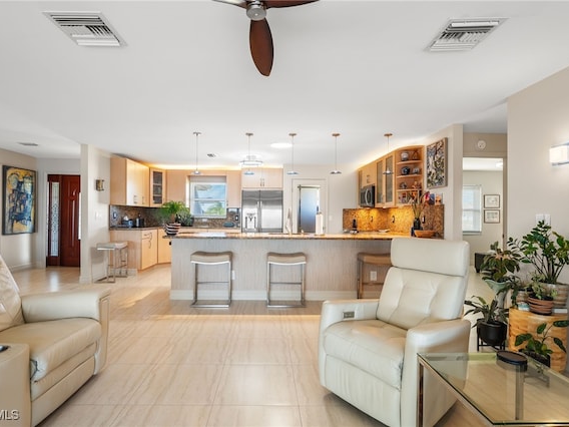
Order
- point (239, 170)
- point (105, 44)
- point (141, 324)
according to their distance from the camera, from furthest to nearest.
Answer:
point (239, 170) → point (141, 324) → point (105, 44)

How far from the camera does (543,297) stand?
265 centimetres

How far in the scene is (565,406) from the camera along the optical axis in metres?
1.41

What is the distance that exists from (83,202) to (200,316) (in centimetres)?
332

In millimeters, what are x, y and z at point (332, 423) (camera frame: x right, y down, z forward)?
(284, 1268, 1910)

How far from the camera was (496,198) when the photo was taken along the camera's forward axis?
8589mm

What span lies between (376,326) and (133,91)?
3081 mm

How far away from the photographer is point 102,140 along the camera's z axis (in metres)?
5.16

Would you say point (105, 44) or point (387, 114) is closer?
point (105, 44)

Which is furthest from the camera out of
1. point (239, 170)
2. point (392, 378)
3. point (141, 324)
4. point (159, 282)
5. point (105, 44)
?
point (239, 170)

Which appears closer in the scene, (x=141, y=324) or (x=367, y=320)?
(x=367, y=320)

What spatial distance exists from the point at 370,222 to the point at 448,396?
19.9 feet

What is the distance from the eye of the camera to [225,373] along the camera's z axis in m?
2.47

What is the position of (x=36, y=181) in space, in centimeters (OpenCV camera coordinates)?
(-557, -71, 679)

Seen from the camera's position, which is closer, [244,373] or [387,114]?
[244,373]

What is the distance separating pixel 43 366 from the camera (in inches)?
65.5

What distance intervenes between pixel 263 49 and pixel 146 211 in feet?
23.5

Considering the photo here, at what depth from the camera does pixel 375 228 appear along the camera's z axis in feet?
25.0

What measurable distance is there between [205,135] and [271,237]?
1.92 m

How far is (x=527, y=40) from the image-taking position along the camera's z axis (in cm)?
230

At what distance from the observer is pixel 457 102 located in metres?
3.53

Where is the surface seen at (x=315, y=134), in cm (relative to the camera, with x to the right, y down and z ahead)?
(47, -122, 490)

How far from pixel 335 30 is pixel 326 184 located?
598 cm
